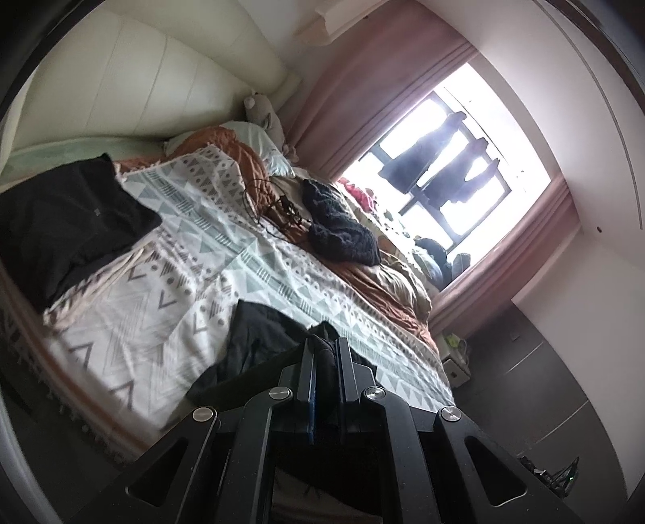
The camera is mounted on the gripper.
> Distance of the patterned bedspread at (226, 250) from camera < 100 cm? Reply YES or NO.
YES
> Depth estimate for the black garment at (258, 343), please.
47.2 cm
> Estimate the depth separation of the spot at (436, 219) relative to the dark knit at (339, 226).
143.6 cm
> Checking: how far is the spot at (236, 483) from my camera right now?
3.9 cm
> Estimate the distance from the camera to the spot at (161, 134).
69.2 cm
